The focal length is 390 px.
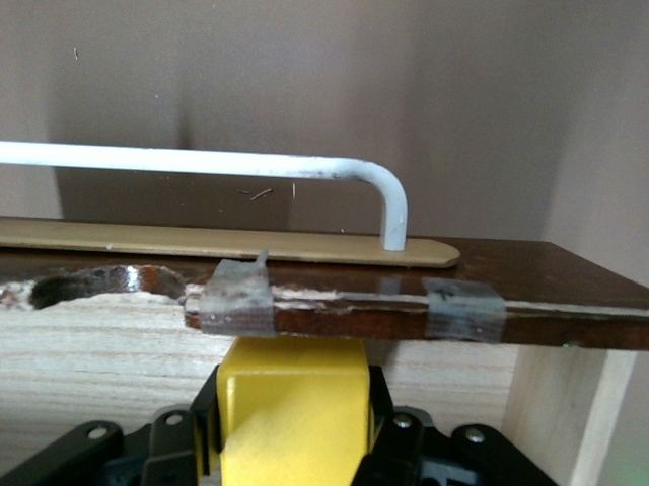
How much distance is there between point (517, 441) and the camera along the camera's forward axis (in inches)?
7.01

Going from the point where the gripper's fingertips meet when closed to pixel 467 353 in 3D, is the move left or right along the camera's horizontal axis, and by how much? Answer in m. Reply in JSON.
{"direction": "right", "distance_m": 0.076}

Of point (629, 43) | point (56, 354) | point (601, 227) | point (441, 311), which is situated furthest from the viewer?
point (601, 227)

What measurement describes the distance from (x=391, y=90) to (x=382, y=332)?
204 millimetres

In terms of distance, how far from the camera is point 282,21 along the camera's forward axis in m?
0.25

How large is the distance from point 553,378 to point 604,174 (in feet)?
0.63

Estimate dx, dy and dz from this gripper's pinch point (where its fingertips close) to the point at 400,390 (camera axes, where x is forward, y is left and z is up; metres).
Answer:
(0.024, -0.046, -0.010)

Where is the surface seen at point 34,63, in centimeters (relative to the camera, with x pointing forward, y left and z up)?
(26.0, 19.5, 12.1)

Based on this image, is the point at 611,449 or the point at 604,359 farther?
the point at 611,449

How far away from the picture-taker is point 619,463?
0.35 metres

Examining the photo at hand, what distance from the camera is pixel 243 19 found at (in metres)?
0.25

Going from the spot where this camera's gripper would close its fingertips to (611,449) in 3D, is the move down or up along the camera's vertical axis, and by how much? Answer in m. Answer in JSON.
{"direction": "down", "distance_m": 0.125}

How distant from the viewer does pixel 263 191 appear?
0.931 ft

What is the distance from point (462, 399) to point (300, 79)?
0.21 meters

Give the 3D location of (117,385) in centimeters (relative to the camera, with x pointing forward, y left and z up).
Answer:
(19.1, 10.3, -6.9)

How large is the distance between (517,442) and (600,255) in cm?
18.6

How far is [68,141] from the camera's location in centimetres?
27.5

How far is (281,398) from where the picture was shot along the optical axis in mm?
138

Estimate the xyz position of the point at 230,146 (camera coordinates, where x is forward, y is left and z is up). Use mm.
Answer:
(274, 67, 69)

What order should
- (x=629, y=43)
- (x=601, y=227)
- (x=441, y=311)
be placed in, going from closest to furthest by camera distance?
(x=441, y=311) < (x=629, y=43) < (x=601, y=227)

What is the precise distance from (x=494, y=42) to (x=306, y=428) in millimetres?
254

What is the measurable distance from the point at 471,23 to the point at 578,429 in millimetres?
235

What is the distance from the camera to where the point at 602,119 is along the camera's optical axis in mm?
264

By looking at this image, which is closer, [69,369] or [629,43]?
[69,369]

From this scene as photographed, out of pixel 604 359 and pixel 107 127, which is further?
pixel 107 127

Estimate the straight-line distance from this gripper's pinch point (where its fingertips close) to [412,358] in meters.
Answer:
0.05

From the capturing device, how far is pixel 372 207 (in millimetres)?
286
